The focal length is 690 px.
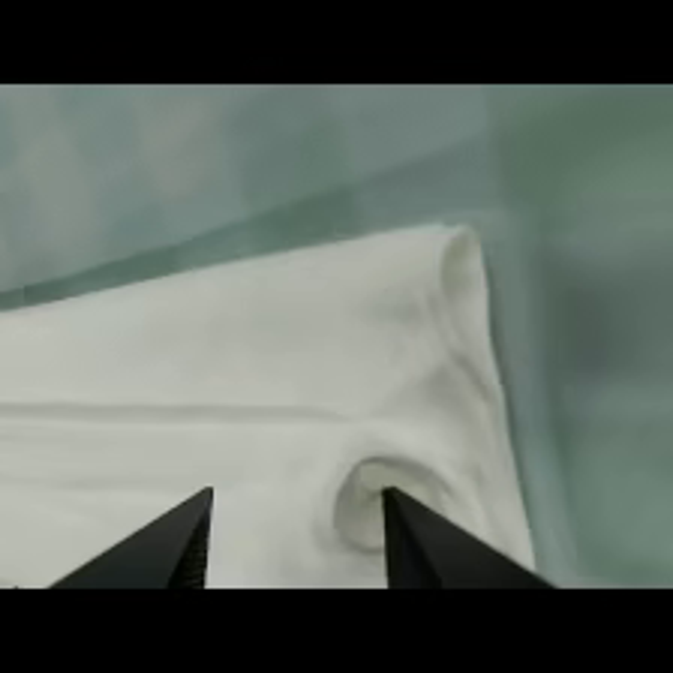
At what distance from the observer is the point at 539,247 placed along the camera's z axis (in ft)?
0.495

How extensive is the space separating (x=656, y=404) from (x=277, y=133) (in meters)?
0.116

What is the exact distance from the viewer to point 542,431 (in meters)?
0.166

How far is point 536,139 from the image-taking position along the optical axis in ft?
0.469

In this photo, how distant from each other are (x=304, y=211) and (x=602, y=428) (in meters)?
0.095

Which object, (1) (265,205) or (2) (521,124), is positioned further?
(1) (265,205)

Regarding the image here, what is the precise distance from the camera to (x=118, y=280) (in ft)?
0.875

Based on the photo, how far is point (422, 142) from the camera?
0.525ft

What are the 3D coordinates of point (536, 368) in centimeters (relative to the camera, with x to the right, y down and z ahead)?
(5.7, -0.1, 16.2)

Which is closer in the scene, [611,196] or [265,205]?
[611,196]

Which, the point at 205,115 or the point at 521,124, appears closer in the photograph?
the point at 521,124

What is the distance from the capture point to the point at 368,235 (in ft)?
0.594

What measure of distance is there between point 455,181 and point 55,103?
0.163 metres

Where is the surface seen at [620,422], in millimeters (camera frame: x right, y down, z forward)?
(73, 11, 153)

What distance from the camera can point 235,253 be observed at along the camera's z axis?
21.7 cm

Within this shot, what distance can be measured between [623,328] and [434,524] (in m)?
0.061

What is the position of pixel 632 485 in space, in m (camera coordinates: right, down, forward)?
(0.077, 0.025, 0.156)

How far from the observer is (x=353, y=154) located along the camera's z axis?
6.85 inches

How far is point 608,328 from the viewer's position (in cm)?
14.7

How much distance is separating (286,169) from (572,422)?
0.099 meters

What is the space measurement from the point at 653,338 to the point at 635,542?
5.1cm
